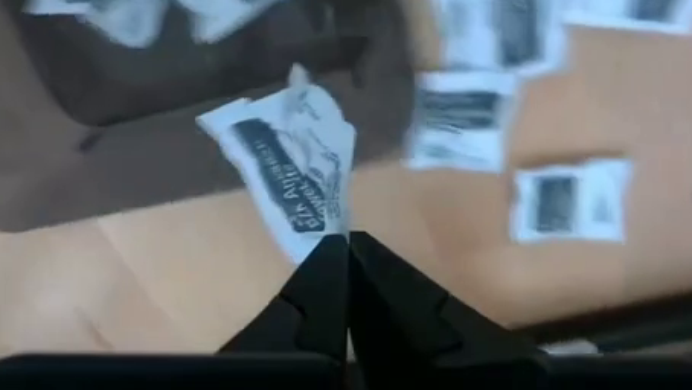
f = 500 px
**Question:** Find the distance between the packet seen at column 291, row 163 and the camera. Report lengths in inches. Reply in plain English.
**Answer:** 4.9 inches.

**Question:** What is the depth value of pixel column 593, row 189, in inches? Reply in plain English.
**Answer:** 10.7 inches from the camera.

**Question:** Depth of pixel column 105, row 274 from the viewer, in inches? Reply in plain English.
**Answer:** I'd estimate 12.5 inches.

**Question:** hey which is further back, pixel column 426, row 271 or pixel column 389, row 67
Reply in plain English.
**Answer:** pixel column 426, row 271

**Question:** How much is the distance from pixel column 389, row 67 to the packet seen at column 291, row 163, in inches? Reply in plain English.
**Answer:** 5.1 inches

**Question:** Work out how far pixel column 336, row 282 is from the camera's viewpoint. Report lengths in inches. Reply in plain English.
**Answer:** It's roughly 3.1 inches from the lens.

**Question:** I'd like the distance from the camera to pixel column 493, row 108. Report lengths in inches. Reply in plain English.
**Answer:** About 9.7 inches from the camera.

